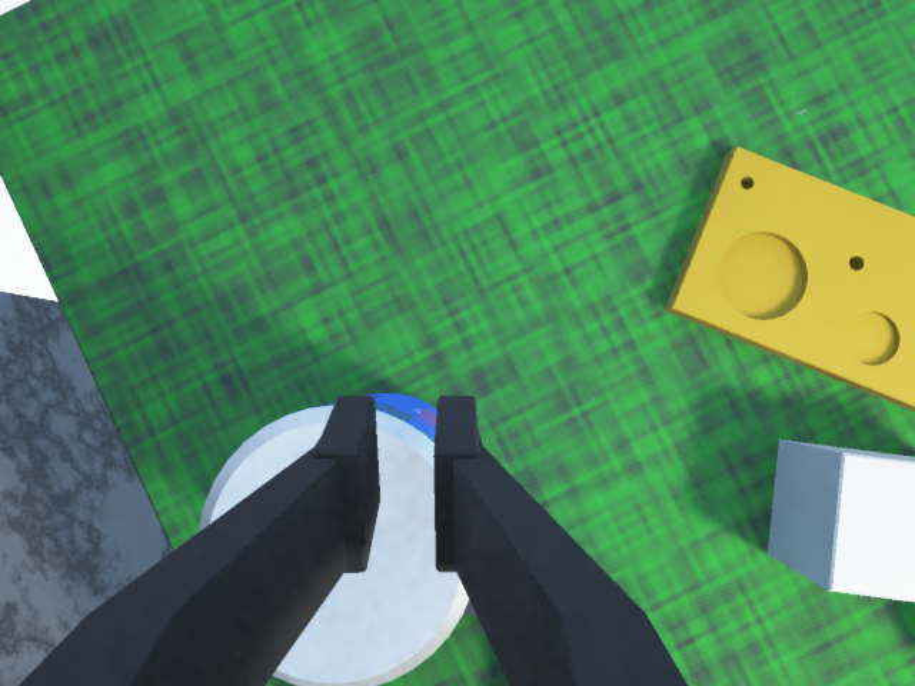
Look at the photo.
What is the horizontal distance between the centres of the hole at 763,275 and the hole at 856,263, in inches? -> 1.6 inches
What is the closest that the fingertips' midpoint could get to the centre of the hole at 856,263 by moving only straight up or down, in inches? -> 7.4 inches
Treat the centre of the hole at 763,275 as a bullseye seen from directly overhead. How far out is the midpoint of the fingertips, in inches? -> 5.9 inches
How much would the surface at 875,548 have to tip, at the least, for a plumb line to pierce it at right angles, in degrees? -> 0 deg
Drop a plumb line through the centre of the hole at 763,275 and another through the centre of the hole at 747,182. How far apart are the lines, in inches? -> 1.6 inches
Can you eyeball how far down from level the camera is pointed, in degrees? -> 87 deg
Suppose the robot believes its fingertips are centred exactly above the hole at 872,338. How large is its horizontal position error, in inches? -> 7.3 inches
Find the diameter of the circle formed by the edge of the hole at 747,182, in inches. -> 0.2 inches
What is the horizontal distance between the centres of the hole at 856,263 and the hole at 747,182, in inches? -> 2.2 inches
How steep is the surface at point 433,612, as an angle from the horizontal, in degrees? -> 0 deg
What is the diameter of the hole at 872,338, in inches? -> 0.9 inches
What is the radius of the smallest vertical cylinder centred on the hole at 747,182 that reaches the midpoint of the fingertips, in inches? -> 6.4 inches
